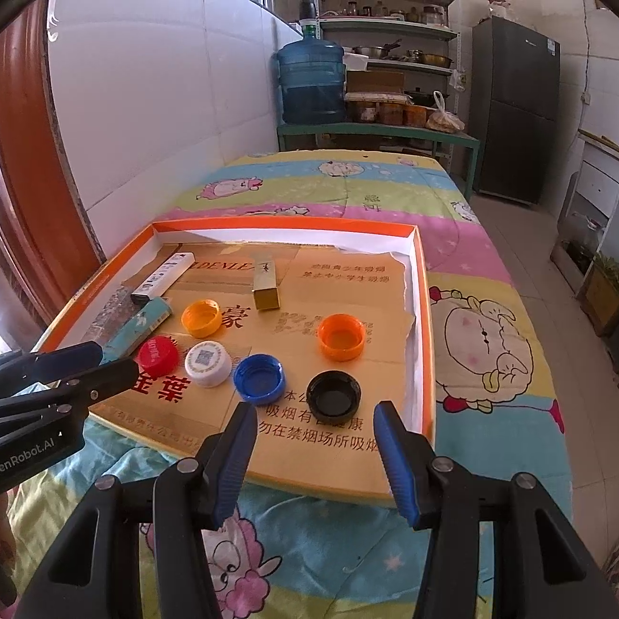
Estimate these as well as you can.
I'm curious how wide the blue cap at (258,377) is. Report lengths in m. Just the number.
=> 0.030
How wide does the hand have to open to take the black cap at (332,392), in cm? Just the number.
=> 3.0
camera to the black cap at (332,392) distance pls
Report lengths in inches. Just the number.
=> 6.7
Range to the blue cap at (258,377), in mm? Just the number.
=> 173
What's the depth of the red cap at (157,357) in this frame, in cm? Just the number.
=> 18.1
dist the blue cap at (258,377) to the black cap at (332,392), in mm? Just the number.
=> 45
